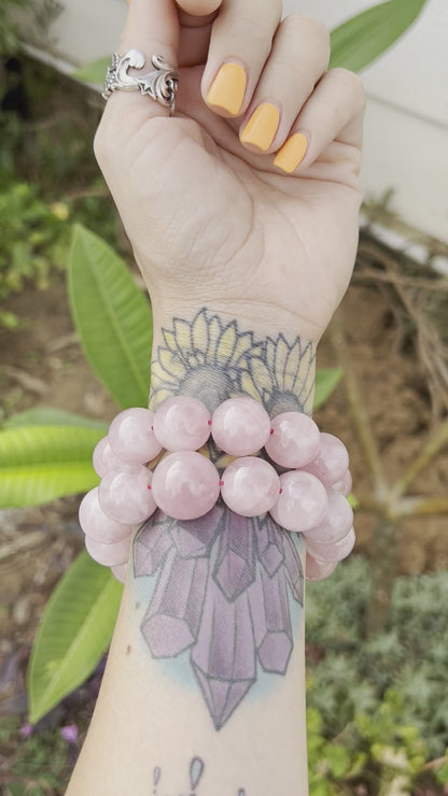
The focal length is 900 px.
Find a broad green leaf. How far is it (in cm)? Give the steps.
Position in the image: (110, 317)
Edges: (80, 225), (138, 406)
Size in the image = sqrt((138 - 80)^2 + (406 - 225)^2) = 190 px
Real size ≈ 8.9 cm
Distance = focal length * real size / size in the image = 900 * 8.9 / 190 = 42.2 cm
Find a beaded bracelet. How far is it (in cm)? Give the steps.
Position in the image: (205, 484)
Edges: (95, 469), (349, 482)
Size in the image = sqrt((349 - 95)^2 + (482 - 469)^2) = 254 px
Real size ≈ 7.9 cm
Distance = focal length * real size / size in the image = 900 * 7.9 / 254 = 28.0 cm
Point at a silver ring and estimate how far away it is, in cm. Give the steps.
Position in the image: (147, 82)
Edges: (108, 69), (177, 87)
Size in the image = sqrt((177 - 108)^2 + (87 - 69)^2) = 71 px
Real size ≈ 2.2 cm
Distance = focal length * real size / size in the image = 900 * 2.2 / 71 = 27.9 cm
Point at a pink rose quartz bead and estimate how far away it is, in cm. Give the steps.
Position in the image: (185, 485)
Edges: (181, 519), (191, 451)
Size in the image = sqrt((191 - 181)^2 + (519 - 451)^2) = 69 px
Real size ≈ 2.0 cm
Distance = focal length * real size / size in the image = 900 * 2.0 / 69 = 26.1 cm
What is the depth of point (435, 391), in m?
0.551
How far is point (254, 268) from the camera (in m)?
0.306
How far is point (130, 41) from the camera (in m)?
0.276
